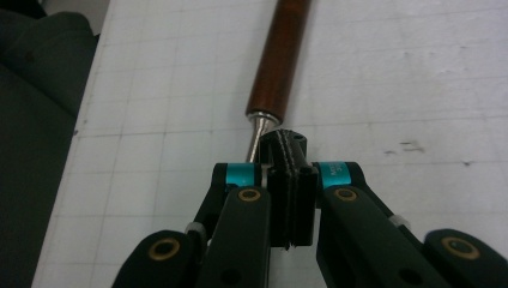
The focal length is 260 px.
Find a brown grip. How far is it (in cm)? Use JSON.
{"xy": [268, 99], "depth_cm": 11.5}
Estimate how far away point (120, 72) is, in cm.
14.4
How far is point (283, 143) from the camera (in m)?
0.085
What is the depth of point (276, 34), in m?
0.127
